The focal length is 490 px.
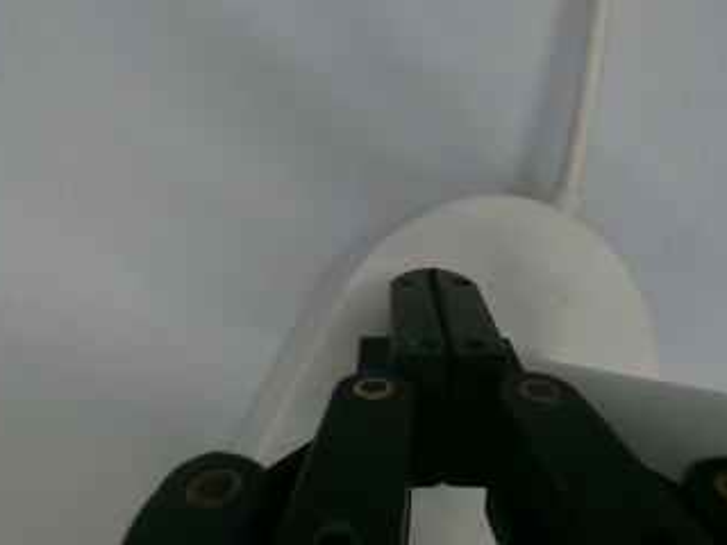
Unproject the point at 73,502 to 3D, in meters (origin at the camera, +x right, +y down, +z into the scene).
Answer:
(-0.067, 0.053, 0.115)

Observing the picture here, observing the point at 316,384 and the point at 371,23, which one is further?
the point at 371,23

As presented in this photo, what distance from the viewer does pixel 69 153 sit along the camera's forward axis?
0.12 m

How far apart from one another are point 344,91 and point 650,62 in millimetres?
118

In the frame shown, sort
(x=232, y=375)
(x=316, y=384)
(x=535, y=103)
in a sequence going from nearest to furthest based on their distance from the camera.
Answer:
(x=316, y=384)
(x=232, y=375)
(x=535, y=103)

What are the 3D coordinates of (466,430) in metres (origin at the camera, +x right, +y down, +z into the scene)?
(0.016, 0.025, 0.076)

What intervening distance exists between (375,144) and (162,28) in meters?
0.06

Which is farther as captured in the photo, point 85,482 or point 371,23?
point 371,23

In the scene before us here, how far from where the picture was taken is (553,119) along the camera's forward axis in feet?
0.53

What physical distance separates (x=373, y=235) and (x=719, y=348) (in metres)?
0.14

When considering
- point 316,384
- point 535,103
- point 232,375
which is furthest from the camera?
point 535,103

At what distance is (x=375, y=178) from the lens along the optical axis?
141mm

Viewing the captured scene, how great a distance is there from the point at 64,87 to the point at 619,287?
156 millimetres

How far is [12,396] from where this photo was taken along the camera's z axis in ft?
0.37

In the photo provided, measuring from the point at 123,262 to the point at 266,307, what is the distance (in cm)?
3.6

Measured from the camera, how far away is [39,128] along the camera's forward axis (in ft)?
0.38

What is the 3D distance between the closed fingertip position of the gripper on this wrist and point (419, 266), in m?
0.01

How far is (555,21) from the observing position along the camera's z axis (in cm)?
16.3

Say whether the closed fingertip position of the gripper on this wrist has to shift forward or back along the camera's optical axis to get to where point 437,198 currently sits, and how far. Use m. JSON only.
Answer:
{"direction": "forward", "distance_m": 0.035}

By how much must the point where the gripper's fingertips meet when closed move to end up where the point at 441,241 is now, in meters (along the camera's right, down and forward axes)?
(0.008, -0.016, 0.013)

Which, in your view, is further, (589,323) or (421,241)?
(589,323)

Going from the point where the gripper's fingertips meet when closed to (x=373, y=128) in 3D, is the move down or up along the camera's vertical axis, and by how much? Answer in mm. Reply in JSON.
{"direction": "up", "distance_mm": 50}

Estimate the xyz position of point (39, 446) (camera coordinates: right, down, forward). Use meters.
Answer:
(-0.074, 0.040, 0.113)

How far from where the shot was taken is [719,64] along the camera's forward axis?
18.6 cm

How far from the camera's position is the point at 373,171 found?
0.14 meters

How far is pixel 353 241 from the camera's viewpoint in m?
0.14

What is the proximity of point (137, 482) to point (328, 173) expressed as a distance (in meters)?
0.09
